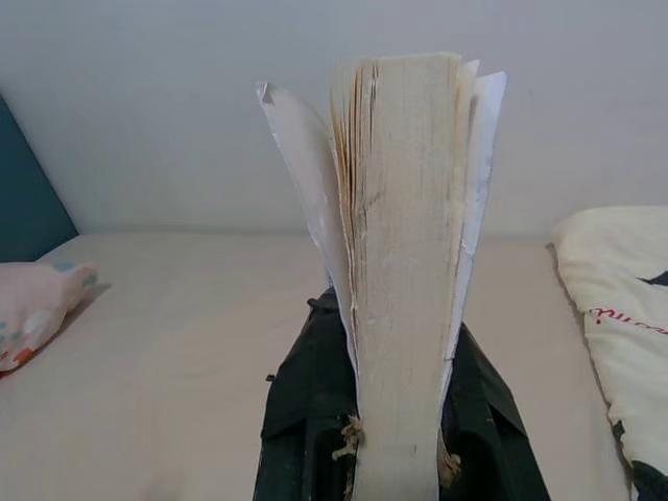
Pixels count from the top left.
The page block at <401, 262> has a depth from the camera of 7.1 cm.
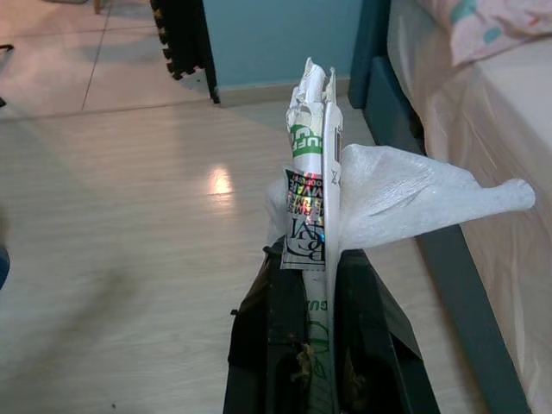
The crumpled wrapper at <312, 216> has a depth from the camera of 7.3 cm.
